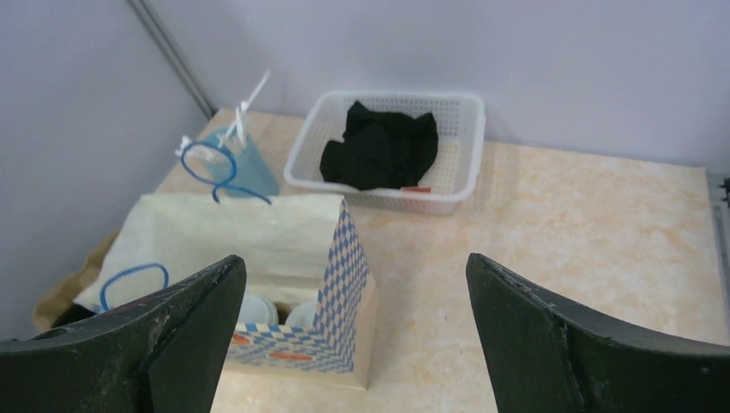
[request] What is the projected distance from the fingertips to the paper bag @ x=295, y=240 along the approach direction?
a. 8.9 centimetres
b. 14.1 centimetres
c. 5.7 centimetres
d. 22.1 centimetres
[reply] d.
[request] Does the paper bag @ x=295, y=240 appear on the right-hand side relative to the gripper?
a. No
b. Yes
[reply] a.
